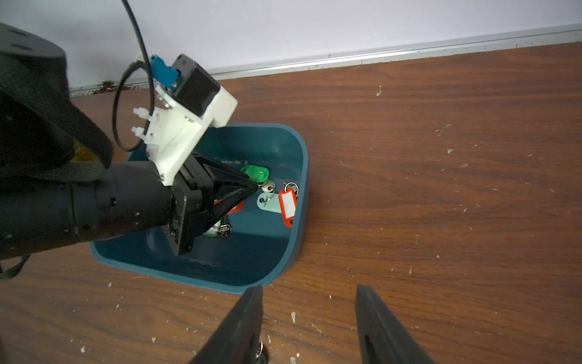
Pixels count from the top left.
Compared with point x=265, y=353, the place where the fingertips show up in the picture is higher.
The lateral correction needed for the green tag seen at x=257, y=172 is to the left.
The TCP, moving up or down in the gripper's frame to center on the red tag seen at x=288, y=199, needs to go 2 inches down.
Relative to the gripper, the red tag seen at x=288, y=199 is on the left.
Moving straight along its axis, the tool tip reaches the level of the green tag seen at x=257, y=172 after 8 inches.
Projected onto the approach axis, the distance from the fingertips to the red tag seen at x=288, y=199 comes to 6 inches.
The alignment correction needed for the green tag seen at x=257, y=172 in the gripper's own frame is 2 inches to the left and 1 inch down.
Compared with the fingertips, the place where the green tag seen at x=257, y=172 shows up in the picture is higher.
